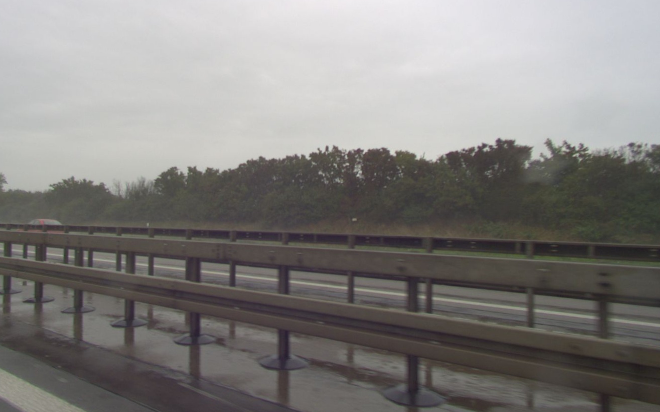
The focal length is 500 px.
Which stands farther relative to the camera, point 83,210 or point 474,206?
point 83,210

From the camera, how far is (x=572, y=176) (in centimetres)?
2823

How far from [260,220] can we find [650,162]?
23.7 metres

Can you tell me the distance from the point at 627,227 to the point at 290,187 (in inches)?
832

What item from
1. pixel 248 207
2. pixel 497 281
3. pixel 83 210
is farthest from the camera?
pixel 83 210

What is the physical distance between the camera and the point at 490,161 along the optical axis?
30024 millimetres

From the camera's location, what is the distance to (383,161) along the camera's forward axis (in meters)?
33.5

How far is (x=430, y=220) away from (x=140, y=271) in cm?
2091

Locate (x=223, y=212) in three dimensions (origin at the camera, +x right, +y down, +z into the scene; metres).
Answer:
(-8.49, 0.46, 39.34)

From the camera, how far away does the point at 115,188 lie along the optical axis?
50128mm

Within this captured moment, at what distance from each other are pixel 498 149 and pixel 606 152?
528cm

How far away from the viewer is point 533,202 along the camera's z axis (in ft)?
90.5

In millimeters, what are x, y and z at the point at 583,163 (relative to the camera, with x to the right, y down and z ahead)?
(13348, -2210, 28844)

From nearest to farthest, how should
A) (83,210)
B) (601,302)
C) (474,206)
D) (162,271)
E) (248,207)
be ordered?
1. (601,302)
2. (162,271)
3. (474,206)
4. (248,207)
5. (83,210)

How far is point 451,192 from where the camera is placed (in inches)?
1160

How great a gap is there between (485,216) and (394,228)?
17.4 feet

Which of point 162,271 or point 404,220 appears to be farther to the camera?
point 404,220

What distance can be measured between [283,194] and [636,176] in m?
21.5

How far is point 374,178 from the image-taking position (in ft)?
112

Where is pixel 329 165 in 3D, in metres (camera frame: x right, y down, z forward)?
(-0.09, -2.78, 35.65)

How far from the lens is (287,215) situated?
34760 millimetres

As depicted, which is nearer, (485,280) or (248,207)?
(485,280)

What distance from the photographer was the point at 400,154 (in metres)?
33.9
